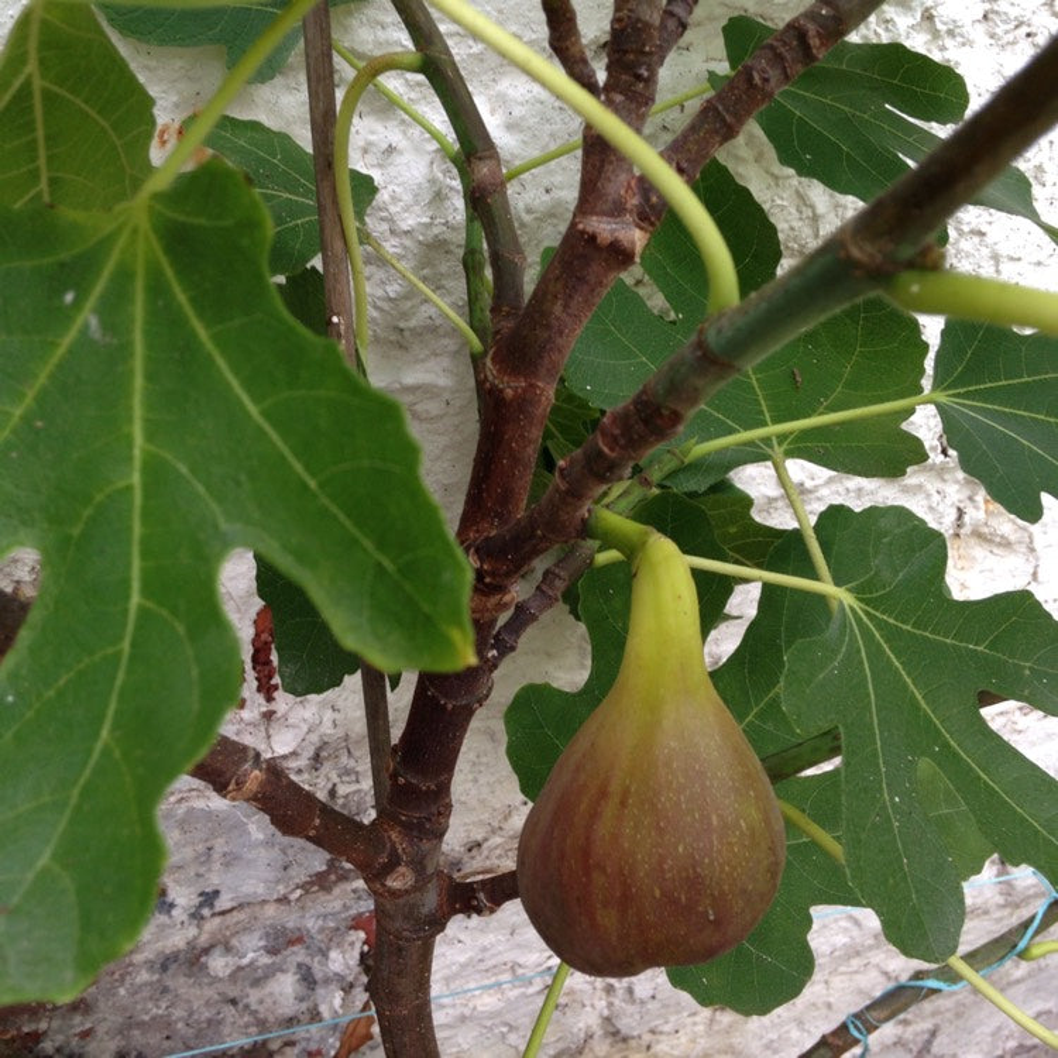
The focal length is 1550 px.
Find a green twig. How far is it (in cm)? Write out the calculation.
Position in the image: (343, 175)
Edge pixels: (360, 356), (371, 59)
Size in the image = sqrt((371 - 360)**2 + (356 - 59)**2) = 297 px
Real size ~ 6.5 cm
Depth = focal length * real size / size in the image = 1550 * 6.5 / 297 = 33.9 cm
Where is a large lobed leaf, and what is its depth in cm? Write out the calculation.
Position in the image: (282, 186)
Edge pixels: (229, 116), (319, 250)
Size in the image = sqrt((319 - 229)**2 + (250 - 116)**2) = 161 px
Real size ~ 4.1 cm
Depth = focal length * real size / size in the image = 1550 * 4.1 / 161 = 39.5 cm
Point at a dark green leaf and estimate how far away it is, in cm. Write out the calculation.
Position in the image: (605, 634)
Edge pixels: (515, 772), (698, 509)
Size in the image = sqrt((698 - 515)**2 + (772 - 509)**2) = 320 px
Real size ~ 8.1 cm
Depth = focal length * real size / size in the image = 1550 * 8.1 / 320 = 39.2 cm
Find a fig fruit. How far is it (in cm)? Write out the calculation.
Position in the image: (653, 806)
Edge pixels: (628, 975), (679, 552)
Size in the image = sqrt((679 - 628)**2 + (975 - 552)**2) = 426 px
Real size ~ 8.3 cm
Depth = focal length * real size / size in the image = 1550 * 8.3 / 426 = 30.2 cm
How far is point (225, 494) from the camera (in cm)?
25.0
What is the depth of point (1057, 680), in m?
0.350
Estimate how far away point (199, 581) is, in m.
0.250
